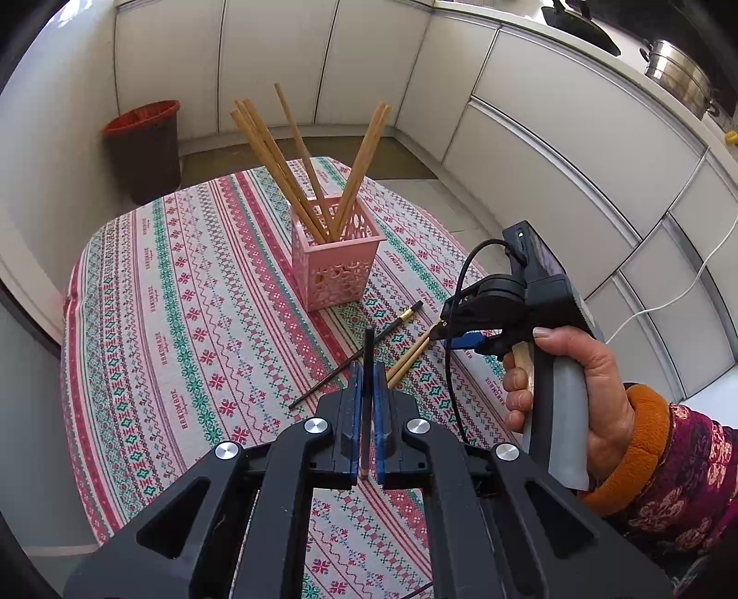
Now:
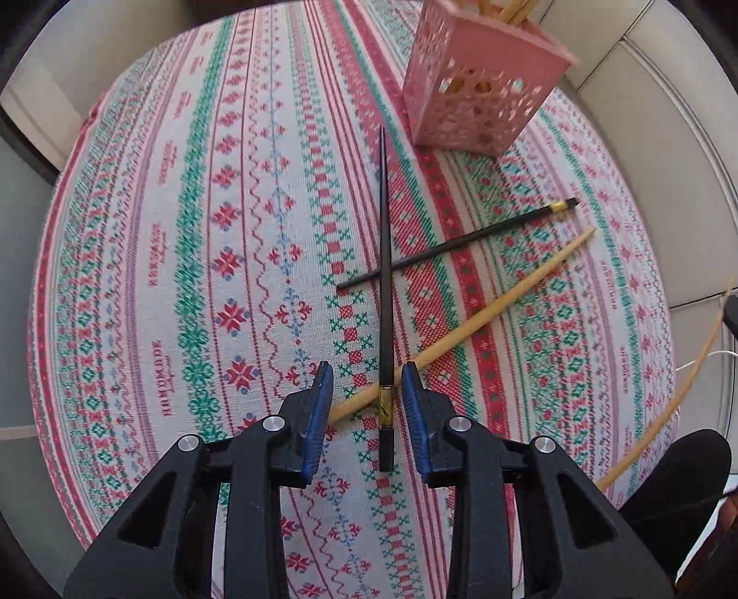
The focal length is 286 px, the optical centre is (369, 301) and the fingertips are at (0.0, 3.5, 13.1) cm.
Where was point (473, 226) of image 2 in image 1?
[352, 352]
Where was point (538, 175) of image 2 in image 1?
[391, 297]
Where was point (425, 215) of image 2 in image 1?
[323, 355]
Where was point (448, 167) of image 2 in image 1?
[330, 319]
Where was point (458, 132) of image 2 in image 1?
[330, 297]
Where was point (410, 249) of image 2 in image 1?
[320, 377]
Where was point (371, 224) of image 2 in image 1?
[295, 369]
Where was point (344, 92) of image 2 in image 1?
[257, 280]
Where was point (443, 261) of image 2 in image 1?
[339, 377]
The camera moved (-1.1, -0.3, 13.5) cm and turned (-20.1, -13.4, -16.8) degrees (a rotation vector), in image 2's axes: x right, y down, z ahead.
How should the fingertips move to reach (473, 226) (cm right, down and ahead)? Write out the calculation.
In image 1: (352, 352)
Lens distortion: too large to triangulate
Depth ≈ 16.0 cm
Right of the camera ≈ 6.3 cm
Down from the camera ≈ -4.5 cm
Offset = (right, down, depth) − fingertips = (6.3, -4.5, 16.0) − (0.0, 3.5, 13.1) = (6.3, -8.0, 2.9) cm
Is that point where the fingertips would close? no
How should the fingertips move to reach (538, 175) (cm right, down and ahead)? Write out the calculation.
In image 1: (391, 297)
Lens distortion: too large to triangulate
Depth ≈ 18.0 cm
Right of the camera ≈ 13.4 cm
Down from the camera ≈ -9.9 cm
Offset = (right, down, depth) − fingertips = (13.4, -9.9, 18.0) − (0.0, 3.5, 13.1) = (13.4, -13.4, 4.9) cm
Is that point where the fingertips would close? no
